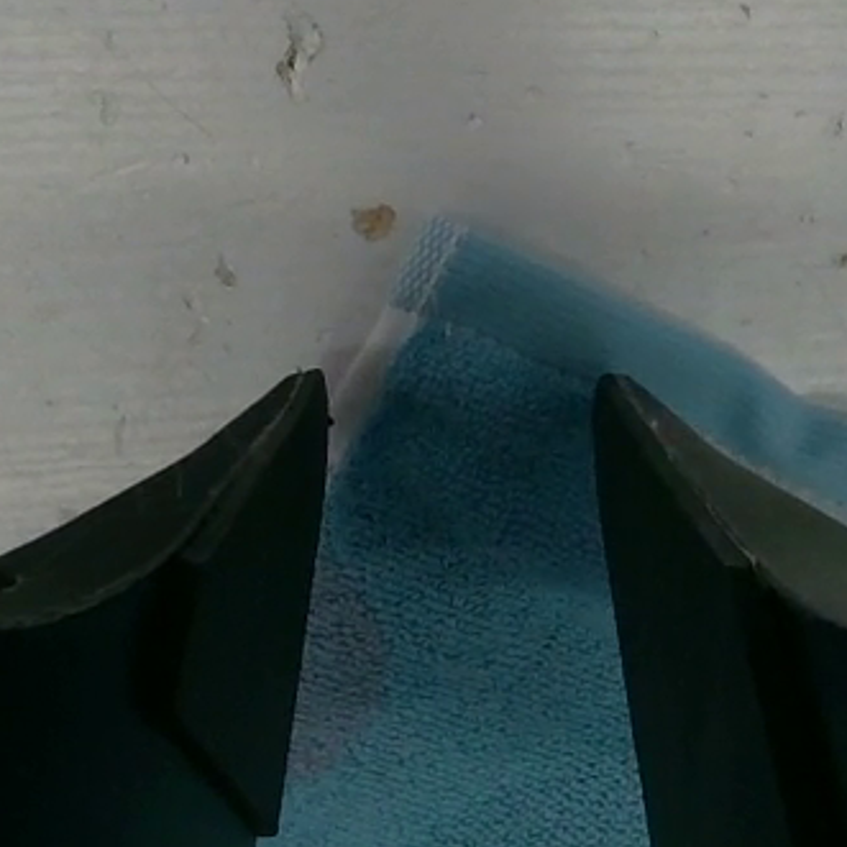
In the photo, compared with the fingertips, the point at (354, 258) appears higher.
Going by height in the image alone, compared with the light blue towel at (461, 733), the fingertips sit higher.
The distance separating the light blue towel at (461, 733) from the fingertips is 6.0 cm.
